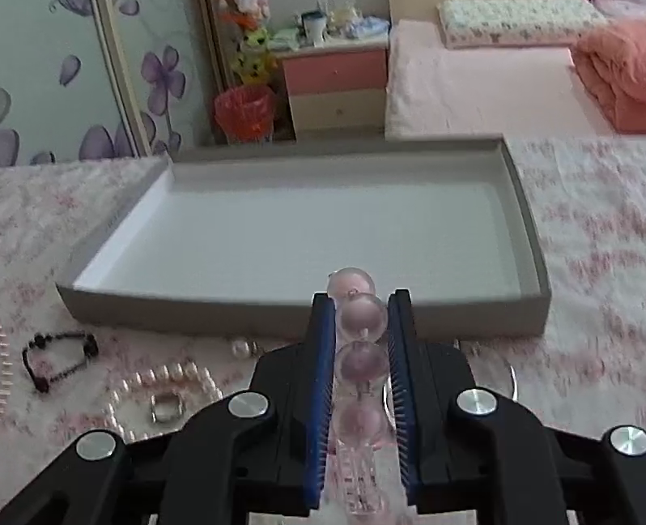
From the viewpoint of this photo, pixel (565, 35) is five feet away.
From the viewpoint of this photo, pixel (629, 44) is three feet away.
From the viewpoint of this photo, pixel (430, 106) is four feet away.
From the viewpoint of this photo, pixel (508, 343) is one foot away.
From the viewpoint of this photo, pixel (386, 50) is six feet away.
From the viewpoint of this photo, pixel (473, 2) is six feet away.
